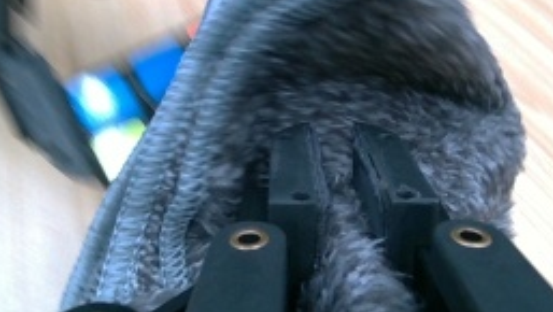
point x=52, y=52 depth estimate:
29.7 centimetres
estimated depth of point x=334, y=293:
7.7 centimetres
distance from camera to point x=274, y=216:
7.7 centimetres
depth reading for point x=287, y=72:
9.2 centimetres
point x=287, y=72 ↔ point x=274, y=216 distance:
3.1 centimetres
